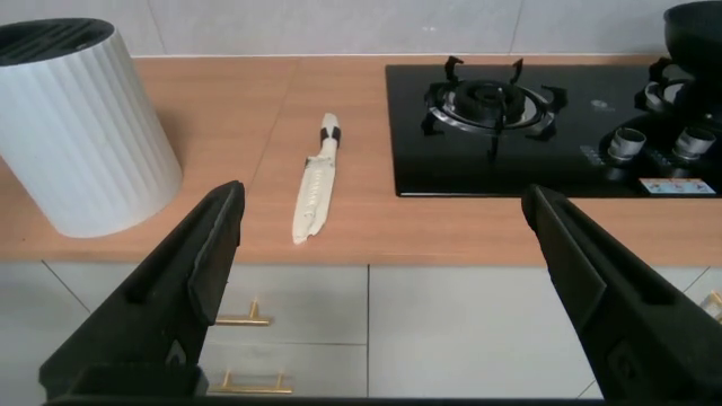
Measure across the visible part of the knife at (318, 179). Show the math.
Physical size ≈ 3.5 cm
Endpoints: (304, 176), (332, 182)
Size in the image = √((332 - 304)² + (182 - 176)²) = 29 px
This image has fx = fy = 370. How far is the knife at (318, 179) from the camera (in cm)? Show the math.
Distance from the camera = focal length · physical size / size in the image = 370 · 3.5 / 29 = 44.7 cm
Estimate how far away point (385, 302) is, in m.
0.511
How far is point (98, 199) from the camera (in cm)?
39.8
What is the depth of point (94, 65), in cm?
35.3
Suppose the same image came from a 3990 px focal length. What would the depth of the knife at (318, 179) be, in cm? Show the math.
Distance from the camera = focal length · physical size / size in the image = 3990 · 3.5 / 29 = 481.6 cm
